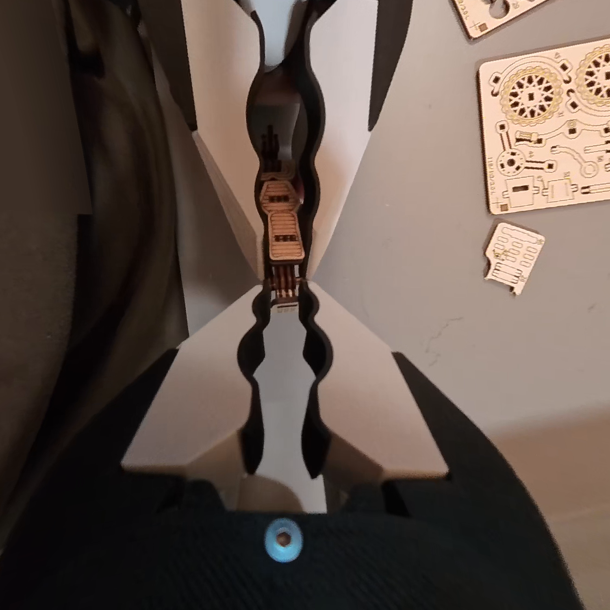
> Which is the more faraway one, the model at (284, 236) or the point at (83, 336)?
point at (83, 336)
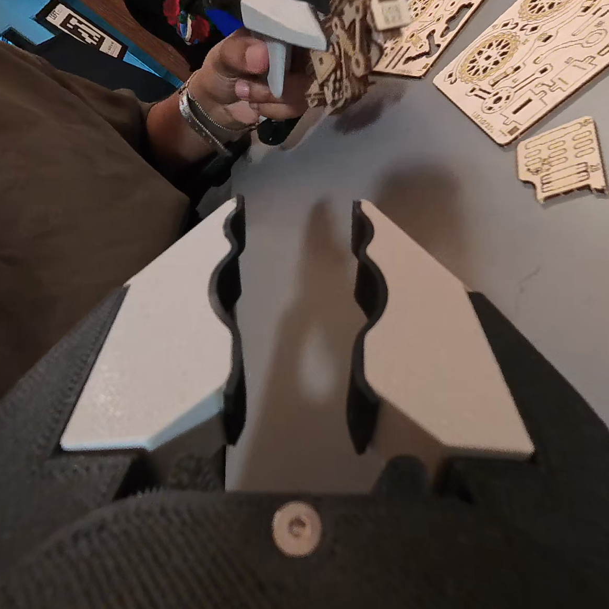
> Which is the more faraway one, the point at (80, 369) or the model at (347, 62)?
model at (347, 62)
